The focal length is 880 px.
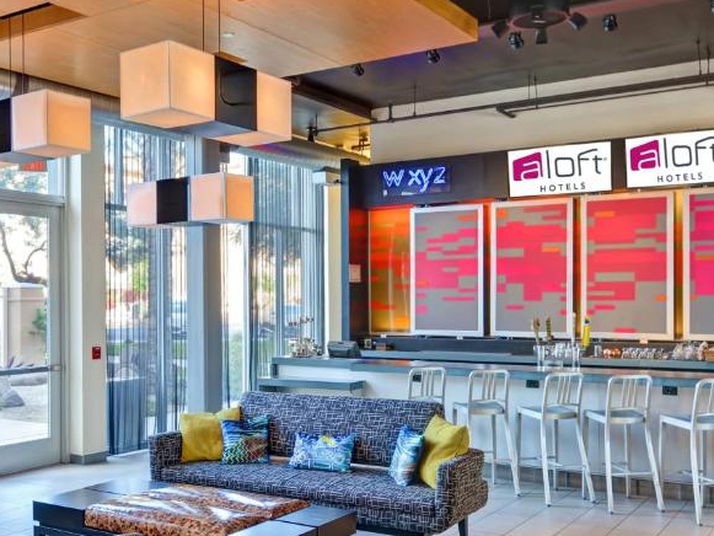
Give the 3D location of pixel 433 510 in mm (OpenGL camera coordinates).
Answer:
(443, -1430, -5225)

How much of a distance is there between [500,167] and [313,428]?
16.6 feet

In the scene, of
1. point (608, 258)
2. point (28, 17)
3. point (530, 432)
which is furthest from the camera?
point (608, 258)

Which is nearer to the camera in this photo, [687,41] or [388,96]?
[687,41]

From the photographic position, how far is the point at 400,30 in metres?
5.81

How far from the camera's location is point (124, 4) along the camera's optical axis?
5.26 metres

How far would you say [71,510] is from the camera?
493 centimetres

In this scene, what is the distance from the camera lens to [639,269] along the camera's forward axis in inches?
389

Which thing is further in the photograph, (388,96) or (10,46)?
(388,96)

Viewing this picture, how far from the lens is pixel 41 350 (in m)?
8.39

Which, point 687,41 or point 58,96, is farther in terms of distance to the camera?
point 687,41

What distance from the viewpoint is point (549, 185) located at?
10153mm

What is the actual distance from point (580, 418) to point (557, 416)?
22 centimetres

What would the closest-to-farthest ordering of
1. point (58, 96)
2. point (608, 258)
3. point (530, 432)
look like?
point (58, 96)
point (530, 432)
point (608, 258)

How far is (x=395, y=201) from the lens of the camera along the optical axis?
11173 mm

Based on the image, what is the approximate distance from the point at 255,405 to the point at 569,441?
112 inches

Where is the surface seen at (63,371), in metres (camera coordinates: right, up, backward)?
(-2.95, -1.04, -8.57)

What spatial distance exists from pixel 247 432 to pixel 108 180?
3.75 m

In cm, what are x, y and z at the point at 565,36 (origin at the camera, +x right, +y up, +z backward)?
(190, 212, -845)

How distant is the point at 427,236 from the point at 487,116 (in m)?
1.59

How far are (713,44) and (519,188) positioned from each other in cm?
243

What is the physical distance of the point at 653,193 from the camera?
9.84m

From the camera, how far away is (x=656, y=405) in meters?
7.46
